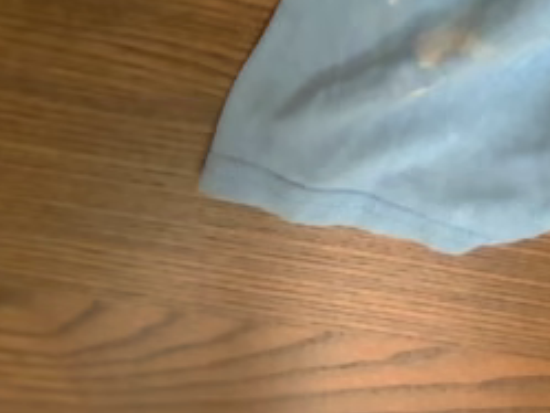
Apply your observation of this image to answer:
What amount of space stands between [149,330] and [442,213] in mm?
130

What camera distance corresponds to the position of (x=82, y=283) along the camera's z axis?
0.965 feet

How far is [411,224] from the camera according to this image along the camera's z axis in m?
0.27

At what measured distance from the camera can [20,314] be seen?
303mm

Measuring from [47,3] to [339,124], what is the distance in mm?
105

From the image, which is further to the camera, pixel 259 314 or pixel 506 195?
pixel 259 314

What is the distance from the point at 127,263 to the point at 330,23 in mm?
123

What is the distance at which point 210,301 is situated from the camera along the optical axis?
0.29 m

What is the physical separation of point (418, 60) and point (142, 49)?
0.306ft

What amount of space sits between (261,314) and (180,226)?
5.0 cm

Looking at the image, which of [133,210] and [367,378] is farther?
[367,378]

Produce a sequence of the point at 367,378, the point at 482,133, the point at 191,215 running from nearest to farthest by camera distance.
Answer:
the point at 482,133
the point at 191,215
the point at 367,378

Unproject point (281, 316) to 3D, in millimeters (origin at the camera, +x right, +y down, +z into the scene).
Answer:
(3, 45, 295)

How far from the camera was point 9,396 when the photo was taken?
0.32 meters

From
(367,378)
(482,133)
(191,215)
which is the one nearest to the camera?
(482,133)

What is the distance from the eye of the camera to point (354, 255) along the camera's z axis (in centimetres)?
27.9

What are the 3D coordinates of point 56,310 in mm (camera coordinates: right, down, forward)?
(-88, 42, 301)

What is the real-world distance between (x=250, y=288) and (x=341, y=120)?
8.0 cm

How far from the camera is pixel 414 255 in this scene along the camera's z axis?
0.28 meters

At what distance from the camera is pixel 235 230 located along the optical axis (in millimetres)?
277

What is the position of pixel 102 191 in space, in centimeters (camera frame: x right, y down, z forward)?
(-6.3, -0.6, 27.4)

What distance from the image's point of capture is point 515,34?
0.766 feet

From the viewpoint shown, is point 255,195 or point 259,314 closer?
point 255,195
